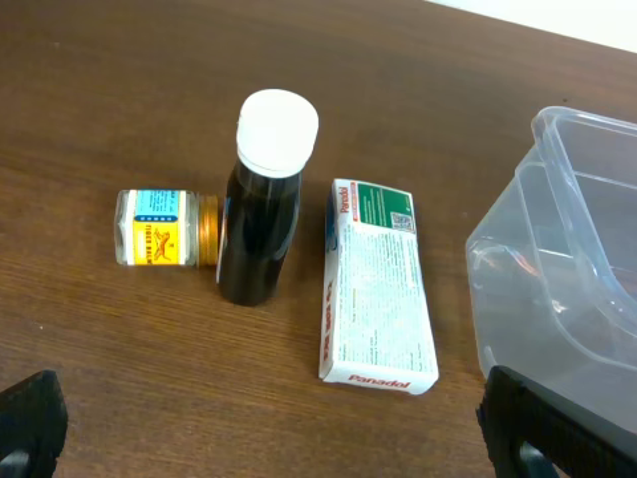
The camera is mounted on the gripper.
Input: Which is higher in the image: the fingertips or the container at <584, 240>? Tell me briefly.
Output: In the image, the container at <584, 240> appears higher than the fingertips.
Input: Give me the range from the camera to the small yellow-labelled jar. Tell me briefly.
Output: Around 21.1 cm.
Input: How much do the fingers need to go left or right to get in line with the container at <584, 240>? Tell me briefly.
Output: Approximately 12.5 cm to the right.
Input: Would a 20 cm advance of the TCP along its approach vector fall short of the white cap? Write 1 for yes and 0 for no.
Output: 0
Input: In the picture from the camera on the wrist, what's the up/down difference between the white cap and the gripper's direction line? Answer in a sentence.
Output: That's 4.0 cm up, gripper frame.
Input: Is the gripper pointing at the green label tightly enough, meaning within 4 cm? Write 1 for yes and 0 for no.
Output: 0
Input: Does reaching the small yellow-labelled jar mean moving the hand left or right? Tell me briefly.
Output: Left, as far as I can tell.
